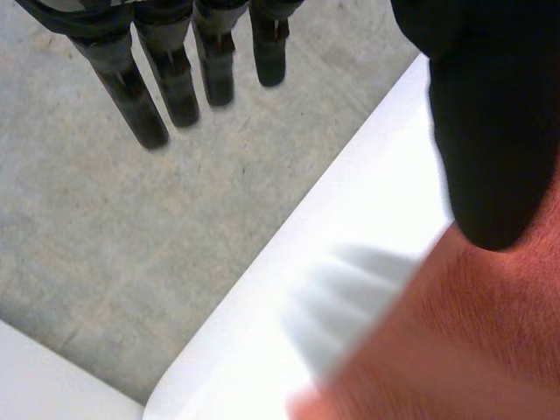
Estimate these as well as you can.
the spot at (73, 150)–the spot at (197, 312) distance (mm)	287
the spot at (184, 403)–the spot at (79, 121) distance (mm)	383
the spot at (296, 87)–the spot at (330, 108) distance (mm)	64
the spot at (73, 150) or the spot at (184, 403) farther away	spot at (73, 150)
the spot at (79, 121) depth (from camera) (mm)	461
camera range to the spot at (330, 108) (mm)	554
